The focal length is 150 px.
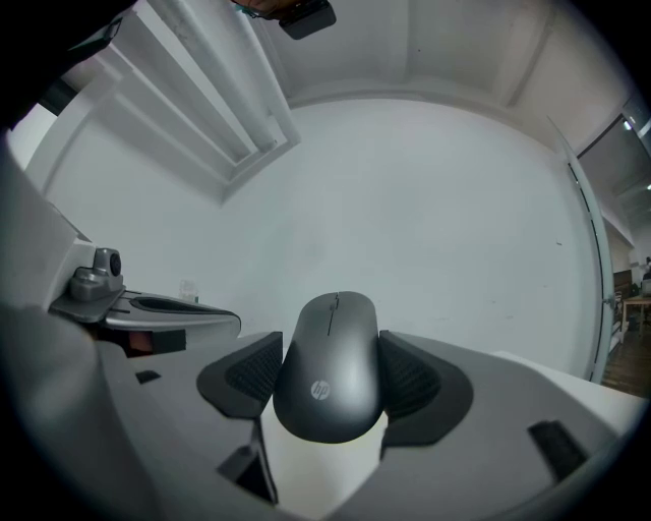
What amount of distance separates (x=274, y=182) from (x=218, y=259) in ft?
1.905

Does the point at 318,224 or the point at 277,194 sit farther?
the point at 277,194

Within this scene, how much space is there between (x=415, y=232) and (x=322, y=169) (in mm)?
585

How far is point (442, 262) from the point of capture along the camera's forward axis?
0.568m

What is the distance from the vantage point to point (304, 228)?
736 millimetres

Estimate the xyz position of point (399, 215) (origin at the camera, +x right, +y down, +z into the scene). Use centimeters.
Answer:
(32.6, -19.2, 64.8)

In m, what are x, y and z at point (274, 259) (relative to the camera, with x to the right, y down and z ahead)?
(-0.263, 0.012, 0.739)

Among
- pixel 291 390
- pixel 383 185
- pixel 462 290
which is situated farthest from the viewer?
pixel 383 185

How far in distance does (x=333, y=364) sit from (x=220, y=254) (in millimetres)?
1009

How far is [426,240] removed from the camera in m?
0.600

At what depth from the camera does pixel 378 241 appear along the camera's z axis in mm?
646

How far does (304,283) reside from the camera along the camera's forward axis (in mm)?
682

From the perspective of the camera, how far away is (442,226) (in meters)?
0.594

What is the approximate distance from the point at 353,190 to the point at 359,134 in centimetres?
43.6

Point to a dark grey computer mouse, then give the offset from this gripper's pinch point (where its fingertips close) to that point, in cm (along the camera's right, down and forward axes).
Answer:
(331, 382), offset (0.9, 0.5, -4.6)

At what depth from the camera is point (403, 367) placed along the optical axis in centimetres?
6.0

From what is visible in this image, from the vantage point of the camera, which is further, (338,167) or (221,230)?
(221,230)

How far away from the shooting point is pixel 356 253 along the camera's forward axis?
25.88 inches
